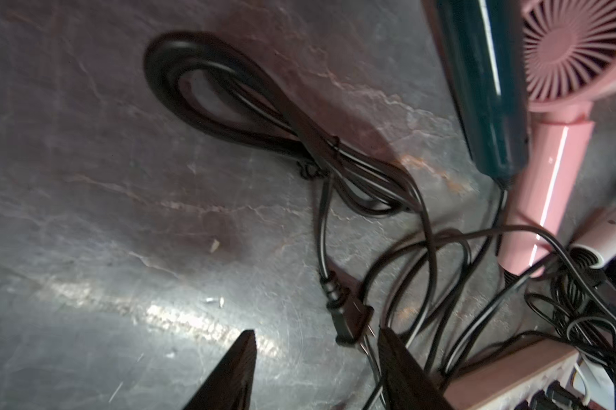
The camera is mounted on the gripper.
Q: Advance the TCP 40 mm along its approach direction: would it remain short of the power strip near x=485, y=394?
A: yep
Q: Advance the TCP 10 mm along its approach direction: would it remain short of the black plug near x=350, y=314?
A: yep
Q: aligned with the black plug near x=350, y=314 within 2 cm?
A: nope
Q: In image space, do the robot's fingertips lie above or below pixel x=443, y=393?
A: above
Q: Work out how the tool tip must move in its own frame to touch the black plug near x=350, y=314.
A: right: 2.0 cm, down: 2.7 cm, forward: 3.5 cm
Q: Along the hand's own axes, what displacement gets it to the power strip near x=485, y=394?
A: right: 16.7 cm, down: 17.1 cm, forward: 6.6 cm
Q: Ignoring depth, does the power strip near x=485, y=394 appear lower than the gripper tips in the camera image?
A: yep
